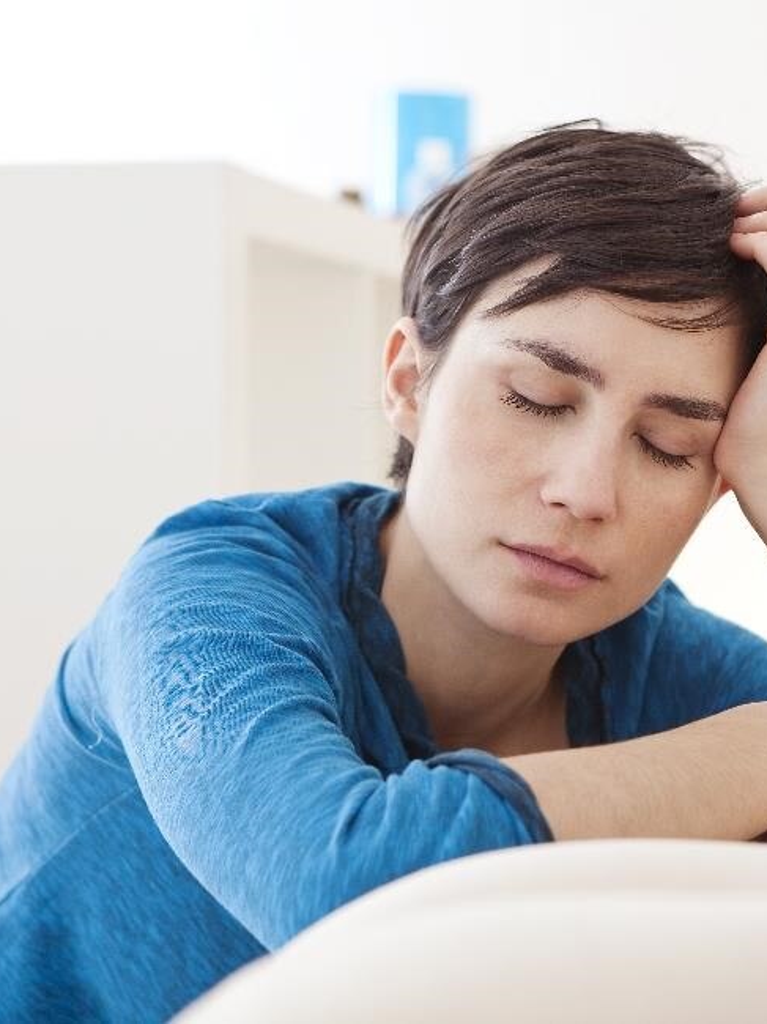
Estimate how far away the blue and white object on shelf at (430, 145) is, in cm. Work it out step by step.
Edges: (407, 89), (407, 217)
Real size ≈ 23.0 cm
Size in pixels = 217 - 89 = 128 px
Focal length ≈ 1550 px
Depth = focal length × real size / size in pixels = 1550 × 23.0 / 128 = 278.5 cm
